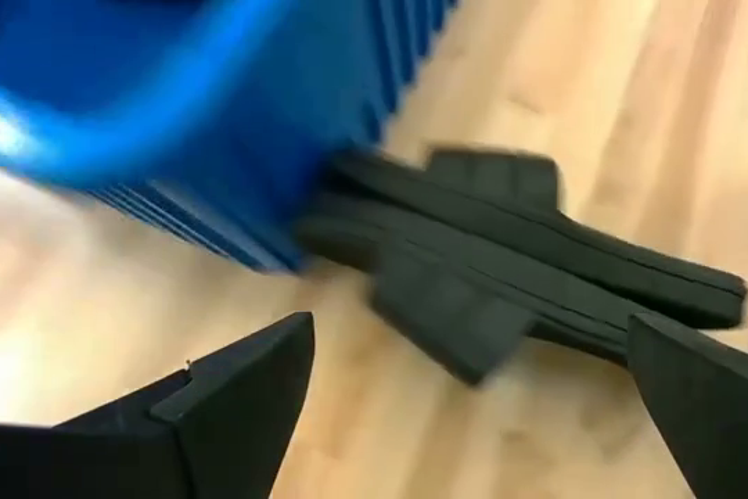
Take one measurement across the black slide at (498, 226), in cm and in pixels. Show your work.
Physical size ≈ 23.8 cm
Opposite edges: (331, 168), (741, 310)
Size in the image = √((741 − 331)² + (310 − 168)²) = 434 px
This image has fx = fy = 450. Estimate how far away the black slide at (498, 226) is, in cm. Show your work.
Depth = focal length × physical size / size in the image = 450 × 23.8 / 434 = 24.7 cm
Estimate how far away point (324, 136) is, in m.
0.26
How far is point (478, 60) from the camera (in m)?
0.39
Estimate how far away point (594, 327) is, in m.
0.23
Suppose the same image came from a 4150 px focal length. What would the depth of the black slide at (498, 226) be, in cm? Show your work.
Depth = focal length × physical size / size in the image = 4150 × 23.8 / 434 = 227.6 cm
